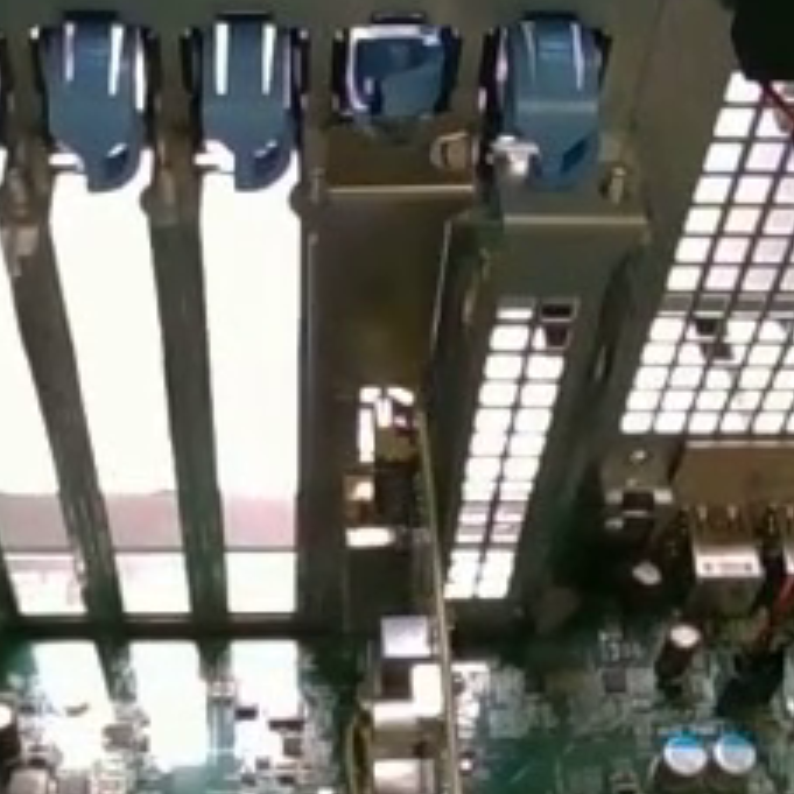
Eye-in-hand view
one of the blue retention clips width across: 1.3 centimeters
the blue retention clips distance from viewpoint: 17.6 centimeters
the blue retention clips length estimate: 2.2 centimeters
